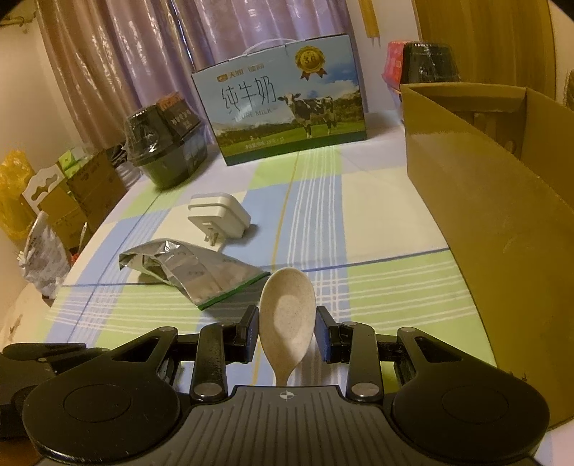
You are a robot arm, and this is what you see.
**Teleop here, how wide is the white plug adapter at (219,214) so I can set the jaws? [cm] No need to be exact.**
7

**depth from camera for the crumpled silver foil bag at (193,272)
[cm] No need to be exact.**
23

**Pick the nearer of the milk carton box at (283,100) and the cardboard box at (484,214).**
cardboard box

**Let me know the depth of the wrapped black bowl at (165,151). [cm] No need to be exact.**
43

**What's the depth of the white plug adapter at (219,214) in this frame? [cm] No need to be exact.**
28

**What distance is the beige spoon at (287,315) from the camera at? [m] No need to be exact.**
0.14

